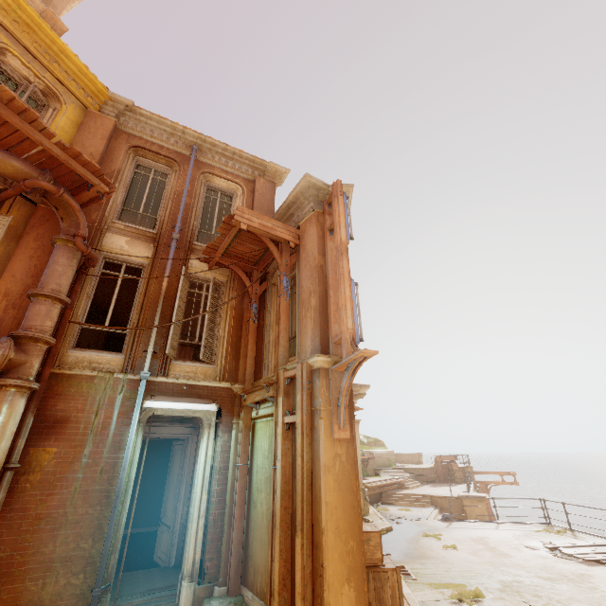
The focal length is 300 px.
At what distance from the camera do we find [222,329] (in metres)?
8.84

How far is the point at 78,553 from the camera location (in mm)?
5578

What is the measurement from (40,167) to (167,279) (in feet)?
11.9

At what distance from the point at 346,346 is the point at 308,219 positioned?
390 centimetres

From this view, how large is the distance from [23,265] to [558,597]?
14517mm

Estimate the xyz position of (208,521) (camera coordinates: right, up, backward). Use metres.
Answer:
(-2.10, -4.87, -6.77)

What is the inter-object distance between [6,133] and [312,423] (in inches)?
333

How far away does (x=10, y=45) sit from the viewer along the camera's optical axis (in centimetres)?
752

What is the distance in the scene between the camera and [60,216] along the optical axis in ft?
23.1

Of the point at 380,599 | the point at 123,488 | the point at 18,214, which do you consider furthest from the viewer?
the point at 18,214

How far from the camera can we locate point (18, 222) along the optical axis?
280 inches

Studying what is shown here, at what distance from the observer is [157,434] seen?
9008mm

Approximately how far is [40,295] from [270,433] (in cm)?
565

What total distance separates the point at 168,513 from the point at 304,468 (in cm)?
669

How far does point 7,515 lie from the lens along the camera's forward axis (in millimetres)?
5355

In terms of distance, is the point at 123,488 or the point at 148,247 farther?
the point at 148,247

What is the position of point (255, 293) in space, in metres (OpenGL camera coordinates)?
(-1.45, 0.30, -9.20)

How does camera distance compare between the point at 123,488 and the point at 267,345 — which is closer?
the point at 123,488

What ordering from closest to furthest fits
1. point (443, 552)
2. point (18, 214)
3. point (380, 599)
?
point (380, 599)
point (18, 214)
point (443, 552)

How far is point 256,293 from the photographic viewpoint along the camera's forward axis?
362 inches

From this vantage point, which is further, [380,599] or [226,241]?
[226,241]

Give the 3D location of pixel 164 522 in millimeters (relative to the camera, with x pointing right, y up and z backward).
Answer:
(-4145, -6551, -9055)

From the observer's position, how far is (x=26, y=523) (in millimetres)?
5430
